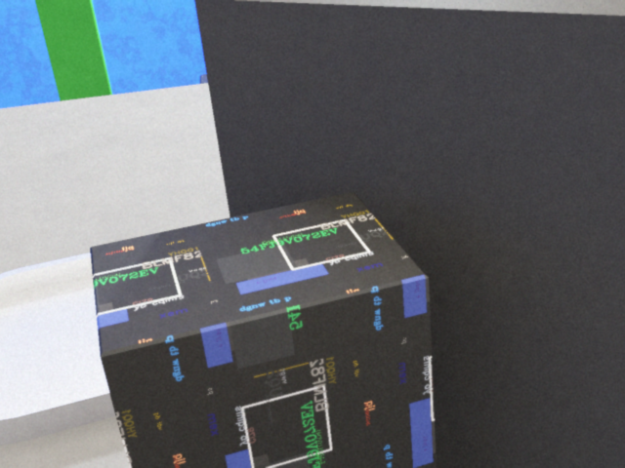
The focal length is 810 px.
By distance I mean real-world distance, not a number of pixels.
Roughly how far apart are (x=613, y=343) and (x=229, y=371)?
0.424 ft

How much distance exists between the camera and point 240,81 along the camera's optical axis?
0.989ft

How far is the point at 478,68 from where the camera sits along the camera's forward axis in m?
0.248

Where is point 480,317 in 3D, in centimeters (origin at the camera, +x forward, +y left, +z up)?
(28.8, -6.0, -3.0)

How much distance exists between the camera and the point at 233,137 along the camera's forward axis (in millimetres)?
316

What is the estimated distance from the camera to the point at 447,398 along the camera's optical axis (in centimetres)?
31.4

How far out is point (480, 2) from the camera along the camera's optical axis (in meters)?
0.250

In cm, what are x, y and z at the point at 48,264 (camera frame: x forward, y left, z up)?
(60.0, 19.2, -2.2)

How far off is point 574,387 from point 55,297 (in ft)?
1.340

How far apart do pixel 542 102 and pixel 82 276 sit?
1.454ft

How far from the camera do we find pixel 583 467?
293mm

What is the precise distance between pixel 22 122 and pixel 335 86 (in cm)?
78.0

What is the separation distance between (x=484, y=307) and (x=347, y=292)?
84 millimetres

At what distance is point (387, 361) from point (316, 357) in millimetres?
22

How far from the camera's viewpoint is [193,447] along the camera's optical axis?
22.6 cm

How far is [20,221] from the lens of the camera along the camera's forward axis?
0.715 m

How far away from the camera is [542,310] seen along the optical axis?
27.3 centimetres

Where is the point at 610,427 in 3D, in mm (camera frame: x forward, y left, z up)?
(279, -104, -67)
